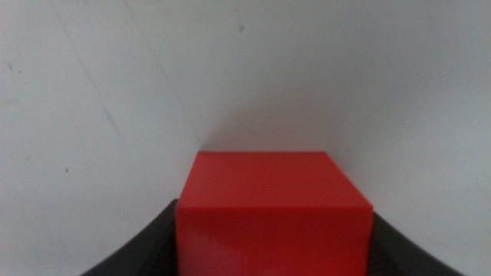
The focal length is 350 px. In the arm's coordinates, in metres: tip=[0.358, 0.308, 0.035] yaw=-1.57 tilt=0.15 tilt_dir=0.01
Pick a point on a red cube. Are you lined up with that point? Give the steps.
Red cube: at (272, 203)
Spot straight below the gripper: (265, 229)
Gap right in the image ≈ 0.000 m
Gap up in the image ≈ 0.018 m
Image right, in the arm's axes = (cos(yaw), sin(yaw)) = (cos(-1.57), sin(-1.57)) = (0.001, -1.000)
Image up, in the arm's axes = (-sin(yaw), cos(yaw)) = (1.000, 0.001)
Move = gap right × image right + gap up × image up = 0.000 × (0.001, -1.000) + 0.018 × (1.000, 0.001) = (0.018, 0.000) m
Goal = tip + move = (0.358, 0.308) + (0.018, 0.000) = (0.376, 0.308) m
Distance to move = √(0.018² + 0.000²) = 0.018 m
Lined up (within 0.02 m)? 0.018 < 0.02, so yes
